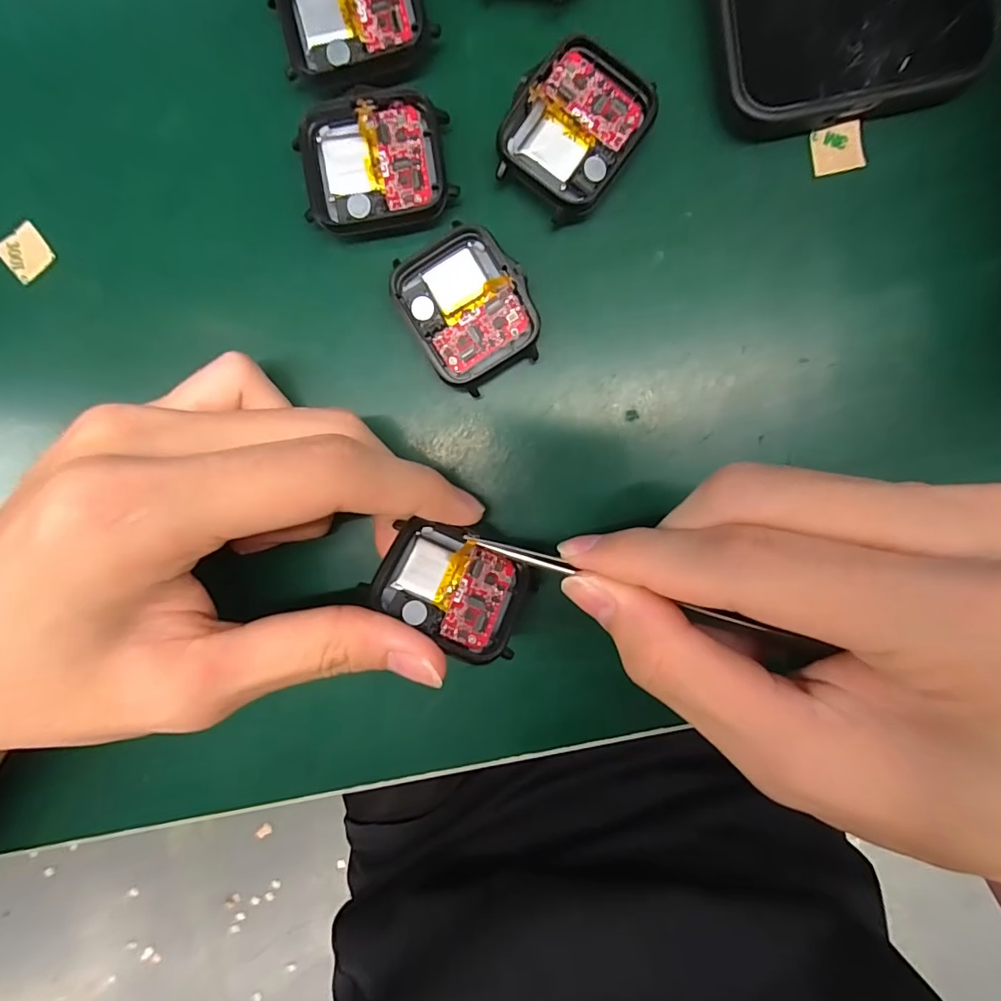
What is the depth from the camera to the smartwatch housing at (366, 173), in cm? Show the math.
Edges: (306, 189), (459, 189)
Real span parallel to the image plane ≈ 4.9 cm
Span in the image = 459 − 306 = 153 px
Focal length ≈ 490 px
Distance from the camera = focal length × real span / span in the image = 490 × 4.9 / 153 = 15.7 cm
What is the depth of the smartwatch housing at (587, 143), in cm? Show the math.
Edges: (601, 46), (498, 180)
Real span parallel to the image plane ≈ 5.3 cm
Span in the image = √((601 − 498)² + (180 − 46)²) = 169 px
Distance from the camera = focal length × real span / span in the image = 490 × 5.3 / 169 = 15.4 cm
